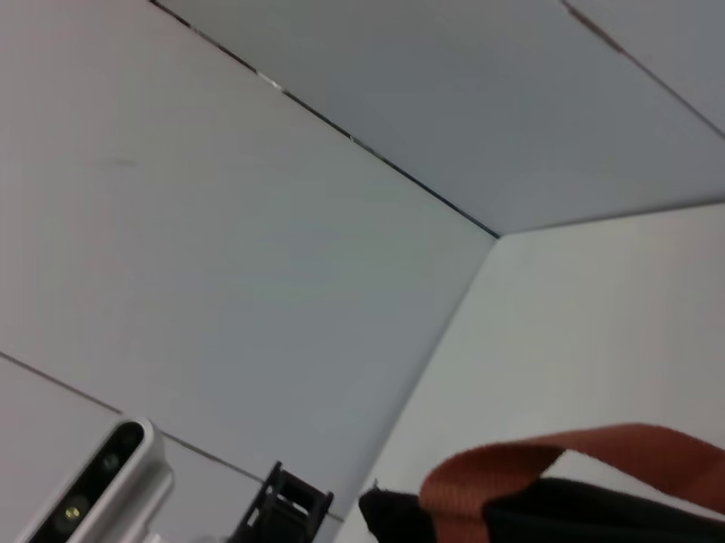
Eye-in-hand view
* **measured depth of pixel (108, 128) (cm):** 71.8
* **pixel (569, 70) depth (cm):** 48.9
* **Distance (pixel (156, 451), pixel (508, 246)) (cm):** 58.1
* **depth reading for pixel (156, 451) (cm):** 30.5
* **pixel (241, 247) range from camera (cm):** 76.3
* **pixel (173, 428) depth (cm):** 73.8
